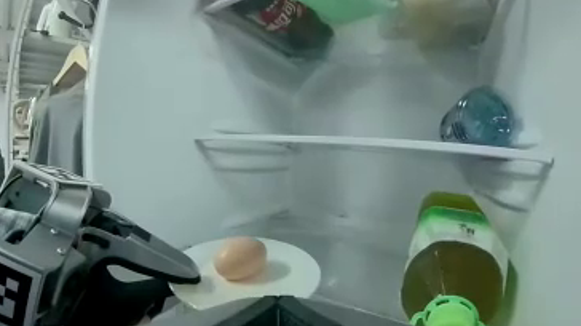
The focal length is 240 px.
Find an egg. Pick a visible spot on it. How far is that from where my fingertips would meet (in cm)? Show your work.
Where the fingertips would meet: at (263, 301), depth ≈ 10.7 cm
Egg: at (240, 256), depth ≈ 22.2 cm
Forward = object depth − fingertip depth = 22.2 − 10.7 = 11.5 cm
Right of the fingertips ≈ -2.9 cm
Down from the fingertips ≈ 1.2 cm
Straight-line distance = √(forward² + right² + down²) = √(11.5² + (-2.9)² + 1.2²) = 11.9 cm
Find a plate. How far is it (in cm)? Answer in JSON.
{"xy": [286, 269], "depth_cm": 23.7}
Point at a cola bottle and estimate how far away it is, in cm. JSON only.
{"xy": [262, 3], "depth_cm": 31.1}
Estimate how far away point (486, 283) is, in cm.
14.9
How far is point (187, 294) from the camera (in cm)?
18.9
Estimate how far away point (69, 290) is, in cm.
12.7
